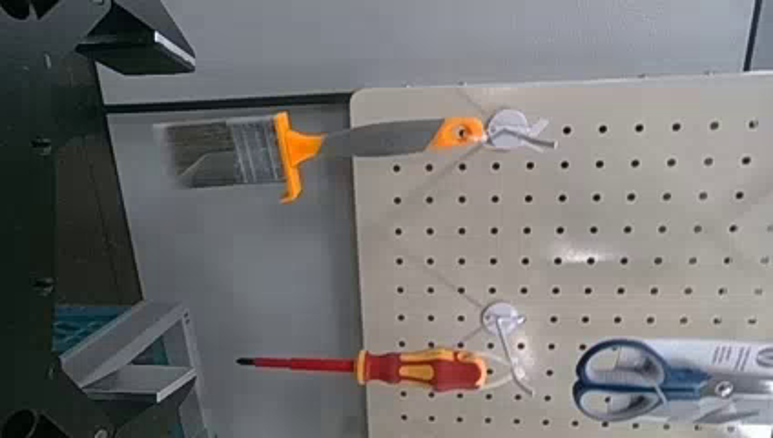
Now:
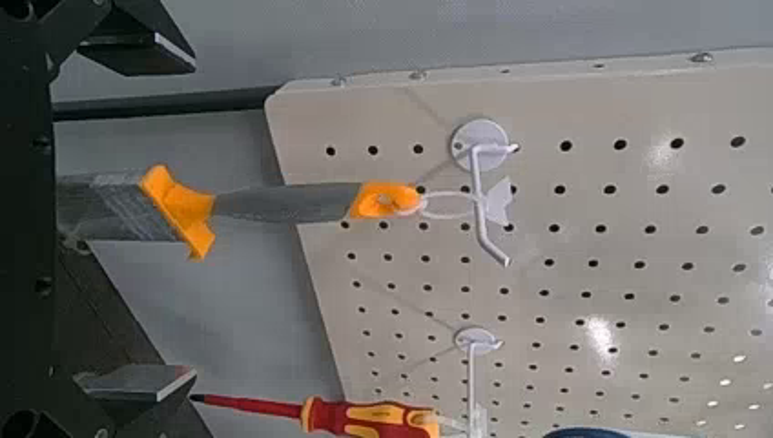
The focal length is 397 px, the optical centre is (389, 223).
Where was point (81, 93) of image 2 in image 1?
[188, 97]
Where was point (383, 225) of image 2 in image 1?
[429, 199]
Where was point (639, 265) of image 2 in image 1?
[627, 230]
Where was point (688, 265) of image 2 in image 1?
[662, 228]
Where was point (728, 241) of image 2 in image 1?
[685, 206]
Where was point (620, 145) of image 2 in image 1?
[603, 129]
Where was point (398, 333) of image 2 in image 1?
[430, 315]
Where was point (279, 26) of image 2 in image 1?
[365, 52]
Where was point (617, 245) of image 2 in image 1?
[609, 212]
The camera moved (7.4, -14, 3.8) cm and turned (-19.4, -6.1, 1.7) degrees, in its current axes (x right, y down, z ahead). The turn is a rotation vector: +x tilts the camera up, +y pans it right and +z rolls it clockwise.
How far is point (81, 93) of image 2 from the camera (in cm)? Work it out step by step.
Match in image 1: (188, 97)
Lens distortion: small
With the camera's turn undone = (188, 97) rotated by (19.4, 6.1, -1.7) degrees = (202, -57)
Disparity in y = -57 − 93 = -150 px
Pixels from centre = -57 − 223 = -280 px
Depth = (focal length × move down − pixels from centre × move ahead) ÷ disparity = (397 × (-14) − (-280) × 3.8) ÷ (-150) = (-5558 − (-1064)) ÷ (-150) = -4494 ÷ (-150) = 30.0 cm
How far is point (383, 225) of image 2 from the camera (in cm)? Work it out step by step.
Match in image 1: (429, 199)
Lens distortion: small
With the camera's turn undone = (429, 199) rotated by (19.4, 6.1, -1.7) degrees = (475, 52)
Disparity in y = 52 − 225 = -173 px
Pixels from centre = 52 − 223 = -171 px
Depth = (focal length × move down − pixels from centre × move ahead) ÷ disparity = (397 × (-14) − (-171) × 3.8) ÷ (-173) = (-5558 − (-649.8)) ÷ (-173) = -4908.2 ÷ (-173) = 28.4 cm
